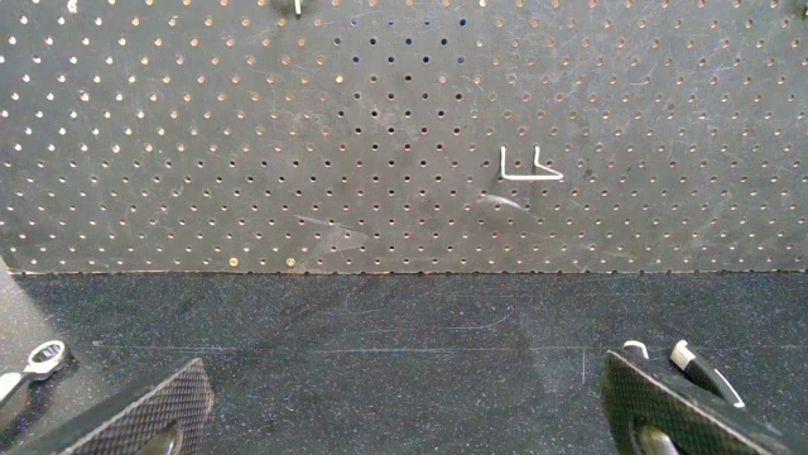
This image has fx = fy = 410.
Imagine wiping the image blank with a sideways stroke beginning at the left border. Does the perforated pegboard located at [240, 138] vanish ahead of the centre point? yes
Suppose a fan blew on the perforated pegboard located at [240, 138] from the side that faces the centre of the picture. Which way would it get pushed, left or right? left
